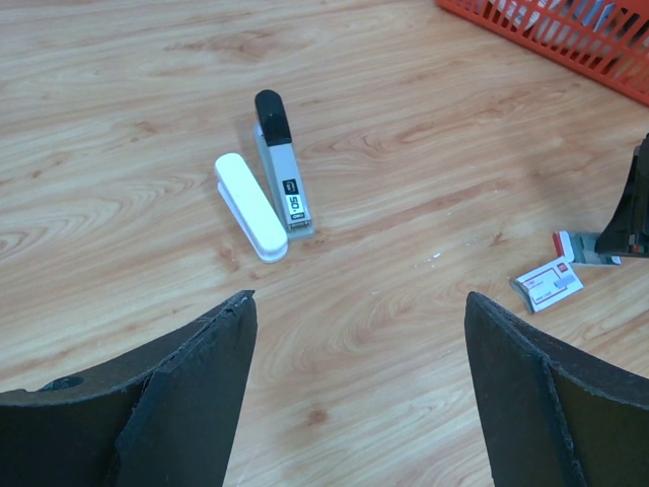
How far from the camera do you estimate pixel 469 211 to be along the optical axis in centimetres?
47.6

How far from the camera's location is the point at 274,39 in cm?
56.7

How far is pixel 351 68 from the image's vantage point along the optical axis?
1.824 ft

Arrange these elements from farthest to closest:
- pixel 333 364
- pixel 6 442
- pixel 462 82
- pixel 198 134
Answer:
pixel 462 82 → pixel 198 134 → pixel 333 364 → pixel 6 442

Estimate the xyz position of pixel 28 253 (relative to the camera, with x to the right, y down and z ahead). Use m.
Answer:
(-0.269, 0.009, 0.423)

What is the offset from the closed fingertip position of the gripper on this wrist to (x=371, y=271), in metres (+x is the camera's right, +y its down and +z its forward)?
(0.036, 0.009, 0.289)

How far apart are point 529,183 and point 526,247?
87 mm

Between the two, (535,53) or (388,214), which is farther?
(535,53)

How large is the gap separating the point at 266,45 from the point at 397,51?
17.0 centimetres

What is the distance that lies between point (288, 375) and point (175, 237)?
6.82 inches

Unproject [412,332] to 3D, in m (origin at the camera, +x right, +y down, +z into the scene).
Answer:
(0.084, 0.085, 0.413)

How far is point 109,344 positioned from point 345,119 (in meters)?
0.34

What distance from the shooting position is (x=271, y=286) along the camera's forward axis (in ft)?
1.39

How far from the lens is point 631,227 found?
0.37 m

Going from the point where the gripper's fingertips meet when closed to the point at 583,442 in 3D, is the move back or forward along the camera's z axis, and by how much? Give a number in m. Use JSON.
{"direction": "back", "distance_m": 0.082}

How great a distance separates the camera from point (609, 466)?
0.06m

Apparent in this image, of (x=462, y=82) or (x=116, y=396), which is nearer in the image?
(x=116, y=396)

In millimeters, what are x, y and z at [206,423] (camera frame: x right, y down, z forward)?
(-27, 41, 103)

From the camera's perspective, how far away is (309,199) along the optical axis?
18.45 inches

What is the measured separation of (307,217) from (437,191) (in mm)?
160

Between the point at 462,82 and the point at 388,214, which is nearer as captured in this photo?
the point at 388,214

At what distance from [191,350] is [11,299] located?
39.4cm

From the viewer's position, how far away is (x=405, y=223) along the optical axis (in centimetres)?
46.4

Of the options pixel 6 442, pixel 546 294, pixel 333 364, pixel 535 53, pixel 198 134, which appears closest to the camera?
pixel 6 442

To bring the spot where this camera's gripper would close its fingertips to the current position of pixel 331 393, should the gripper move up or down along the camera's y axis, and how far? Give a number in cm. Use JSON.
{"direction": "down", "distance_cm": 11.3}

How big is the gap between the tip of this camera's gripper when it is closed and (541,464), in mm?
77

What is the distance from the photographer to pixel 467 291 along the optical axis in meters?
0.43
